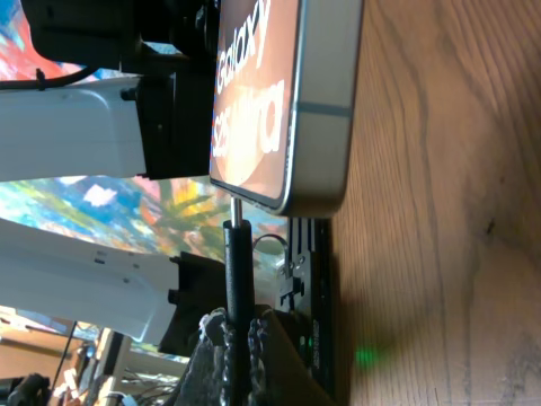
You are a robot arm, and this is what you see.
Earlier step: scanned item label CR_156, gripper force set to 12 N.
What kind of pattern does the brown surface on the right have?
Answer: It has a wood grain pattern with darker streaks running along it.
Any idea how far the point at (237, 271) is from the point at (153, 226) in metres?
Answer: 1.314
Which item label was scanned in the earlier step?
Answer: CR_156
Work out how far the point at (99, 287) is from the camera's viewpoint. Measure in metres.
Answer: 0.267
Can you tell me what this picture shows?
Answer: A sideways view shows a Galaxy S25 Ultra phone or its box beside a wooden surface, with a dark rod-like tool near it and robot-like equipment and a colorful painted backdrop behind.
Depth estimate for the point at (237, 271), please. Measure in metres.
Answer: 0.091
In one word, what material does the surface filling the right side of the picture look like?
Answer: Wood
